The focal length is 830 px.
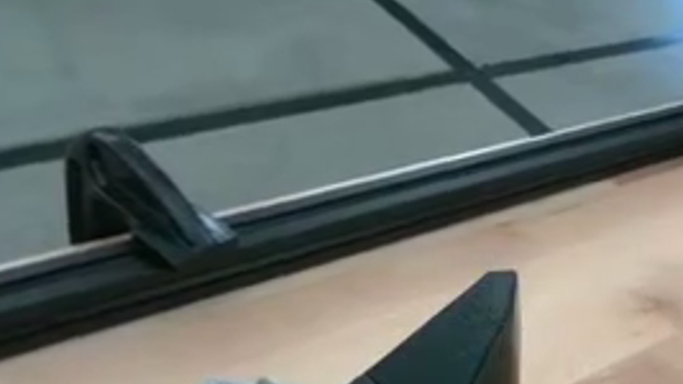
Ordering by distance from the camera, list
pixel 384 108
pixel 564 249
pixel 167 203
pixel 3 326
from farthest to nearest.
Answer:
pixel 384 108, pixel 564 249, pixel 167 203, pixel 3 326

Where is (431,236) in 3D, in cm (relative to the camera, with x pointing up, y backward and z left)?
(-1.9, -35.2, -3.9)

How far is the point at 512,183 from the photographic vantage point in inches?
14.85

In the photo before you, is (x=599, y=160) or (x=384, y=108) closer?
(x=599, y=160)

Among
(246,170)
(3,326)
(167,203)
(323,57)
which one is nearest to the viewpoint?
(3,326)

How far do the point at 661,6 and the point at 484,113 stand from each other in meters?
1.228

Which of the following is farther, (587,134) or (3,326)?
(587,134)

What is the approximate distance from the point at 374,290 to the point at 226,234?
58 mm

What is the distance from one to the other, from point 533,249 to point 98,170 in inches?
6.75

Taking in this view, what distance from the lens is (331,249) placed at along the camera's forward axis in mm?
339

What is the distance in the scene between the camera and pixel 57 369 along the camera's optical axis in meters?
0.286

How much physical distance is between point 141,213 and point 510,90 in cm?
204.9

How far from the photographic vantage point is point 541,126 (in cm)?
212.5

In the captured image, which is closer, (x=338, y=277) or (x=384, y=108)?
(x=338, y=277)

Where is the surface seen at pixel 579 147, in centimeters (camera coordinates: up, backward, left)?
(2.2, -40.2, -11.9)

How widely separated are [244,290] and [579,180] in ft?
0.564

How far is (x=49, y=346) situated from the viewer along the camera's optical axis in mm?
294

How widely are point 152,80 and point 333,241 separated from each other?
1.902m

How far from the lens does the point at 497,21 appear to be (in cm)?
266.8

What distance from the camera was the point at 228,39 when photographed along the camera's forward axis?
2382mm

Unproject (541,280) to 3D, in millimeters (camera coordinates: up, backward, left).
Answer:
(-36, -333, -82)

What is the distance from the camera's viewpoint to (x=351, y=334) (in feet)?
1.000

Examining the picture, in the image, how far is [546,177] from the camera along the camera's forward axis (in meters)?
0.385
